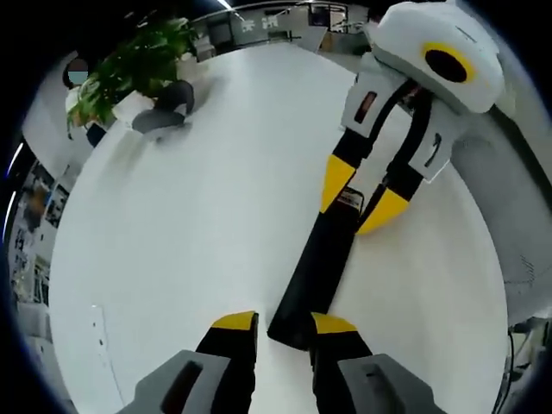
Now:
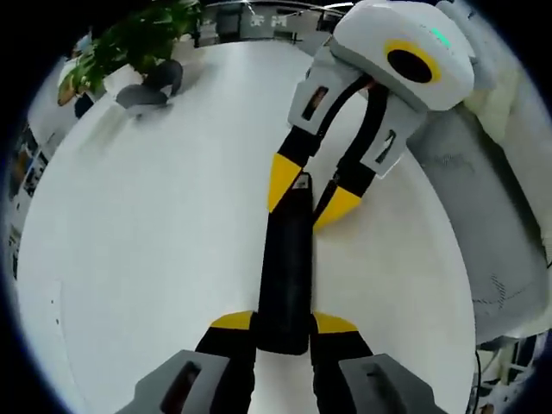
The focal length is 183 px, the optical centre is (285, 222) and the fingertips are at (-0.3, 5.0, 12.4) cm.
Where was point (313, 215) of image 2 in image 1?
[360, 218]
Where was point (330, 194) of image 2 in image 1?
[378, 198]
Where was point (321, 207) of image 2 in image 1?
[368, 211]
